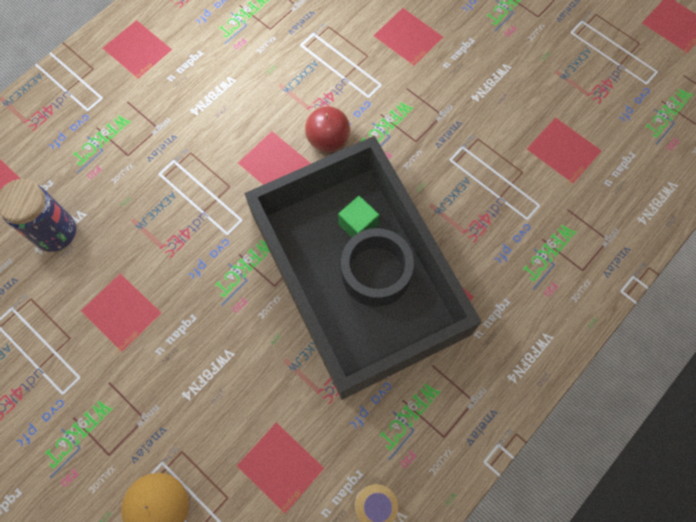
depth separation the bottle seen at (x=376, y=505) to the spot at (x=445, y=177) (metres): 0.29
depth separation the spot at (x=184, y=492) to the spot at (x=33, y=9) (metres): 1.31
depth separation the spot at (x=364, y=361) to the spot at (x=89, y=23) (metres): 0.19
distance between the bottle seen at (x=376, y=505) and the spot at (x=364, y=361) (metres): 0.23
